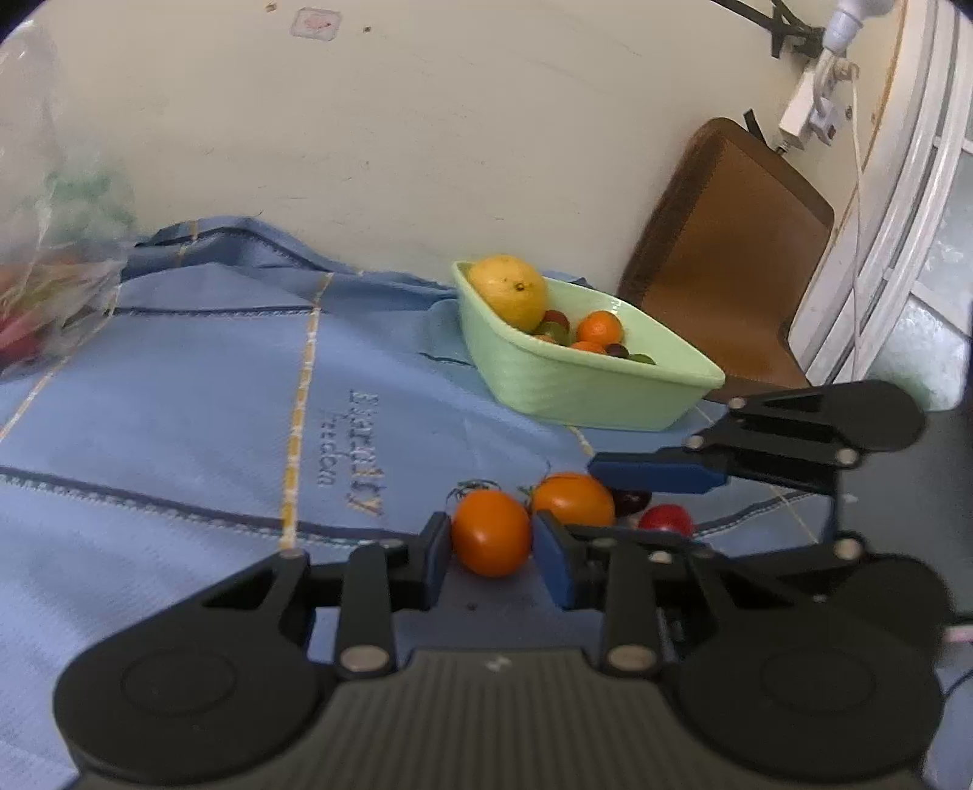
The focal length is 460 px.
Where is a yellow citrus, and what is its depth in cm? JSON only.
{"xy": [511, 290], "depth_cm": 30.7}
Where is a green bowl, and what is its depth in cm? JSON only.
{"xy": [565, 389], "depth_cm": 24.5}
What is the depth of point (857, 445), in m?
0.125
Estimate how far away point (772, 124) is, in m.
0.377
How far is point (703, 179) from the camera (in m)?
0.374
